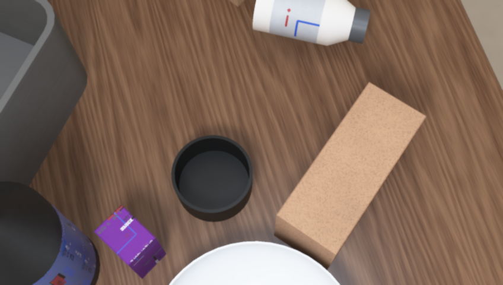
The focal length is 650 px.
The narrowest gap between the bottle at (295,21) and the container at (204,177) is 11.0 cm.
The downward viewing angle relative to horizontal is 69°.
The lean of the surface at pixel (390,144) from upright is 90°.
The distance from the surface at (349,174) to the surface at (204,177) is 13.0 cm.
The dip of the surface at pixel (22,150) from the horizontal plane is 90°.
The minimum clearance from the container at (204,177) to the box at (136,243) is 3.6 cm.
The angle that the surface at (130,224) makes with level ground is 0°.
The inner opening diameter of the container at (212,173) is 5.9 cm.
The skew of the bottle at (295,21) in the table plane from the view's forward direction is 75°.
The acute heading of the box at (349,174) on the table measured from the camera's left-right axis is 55°.
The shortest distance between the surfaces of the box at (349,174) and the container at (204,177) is 3.3 cm.
